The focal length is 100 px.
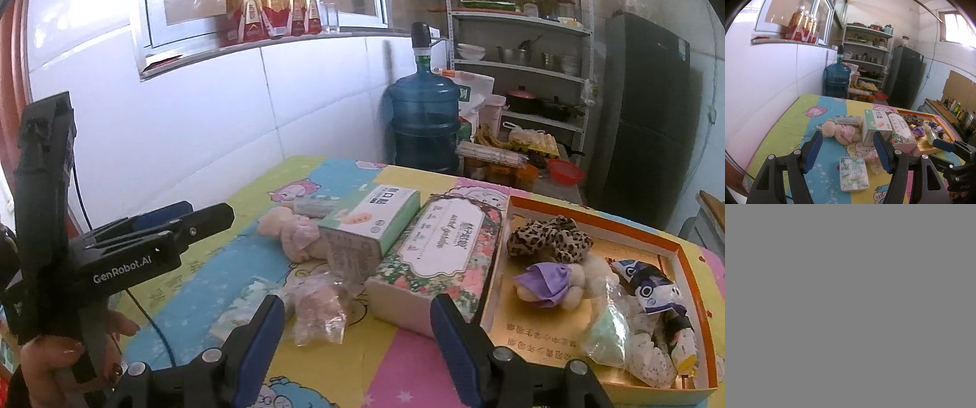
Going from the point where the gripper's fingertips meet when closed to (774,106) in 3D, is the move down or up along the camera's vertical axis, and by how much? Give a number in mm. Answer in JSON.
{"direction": "up", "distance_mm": 37}

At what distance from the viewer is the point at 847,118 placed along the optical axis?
10.65 inches

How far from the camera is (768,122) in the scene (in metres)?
0.23

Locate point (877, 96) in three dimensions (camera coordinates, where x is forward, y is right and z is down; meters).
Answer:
(1.256, 0.382, -0.145)

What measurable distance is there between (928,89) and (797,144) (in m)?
2.26

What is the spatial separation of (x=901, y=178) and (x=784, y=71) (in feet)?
1.37

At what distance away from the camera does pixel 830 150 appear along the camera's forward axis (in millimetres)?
222

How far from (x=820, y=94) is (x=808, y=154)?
874 mm

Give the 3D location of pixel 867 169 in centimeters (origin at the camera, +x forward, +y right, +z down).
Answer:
(18.6, 4.4, 14.3)

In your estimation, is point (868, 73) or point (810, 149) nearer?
point (810, 149)

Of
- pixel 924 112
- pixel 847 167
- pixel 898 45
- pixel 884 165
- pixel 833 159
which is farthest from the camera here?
pixel 898 45

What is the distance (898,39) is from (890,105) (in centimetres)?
166.0

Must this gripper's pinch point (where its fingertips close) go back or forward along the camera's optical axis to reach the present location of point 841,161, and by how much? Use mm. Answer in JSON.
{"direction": "forward", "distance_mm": 49}

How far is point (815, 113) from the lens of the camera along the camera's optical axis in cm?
34.2

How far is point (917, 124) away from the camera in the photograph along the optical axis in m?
0.29

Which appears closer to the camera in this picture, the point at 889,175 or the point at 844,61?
the point at 889,175

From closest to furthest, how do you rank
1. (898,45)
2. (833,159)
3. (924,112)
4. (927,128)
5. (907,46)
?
(833,159)
(927,128)
(924,112)
(907,46)
(898,45)

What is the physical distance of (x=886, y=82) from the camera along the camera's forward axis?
7.057 feet

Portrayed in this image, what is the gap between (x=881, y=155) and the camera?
0.277 feet

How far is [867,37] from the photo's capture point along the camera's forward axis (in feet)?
5.70

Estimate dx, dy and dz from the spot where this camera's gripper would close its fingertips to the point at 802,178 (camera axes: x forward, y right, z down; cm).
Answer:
(-8.5, -3.0, 1.2)

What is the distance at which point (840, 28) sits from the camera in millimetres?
1638

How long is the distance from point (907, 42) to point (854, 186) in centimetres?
254.4

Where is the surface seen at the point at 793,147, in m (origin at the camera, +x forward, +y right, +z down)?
(0.203, -0.142, 0.102)

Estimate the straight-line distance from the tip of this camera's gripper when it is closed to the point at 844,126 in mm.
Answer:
132

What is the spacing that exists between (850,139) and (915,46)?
2841 millimetres

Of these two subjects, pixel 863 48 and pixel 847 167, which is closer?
pixel 847 167
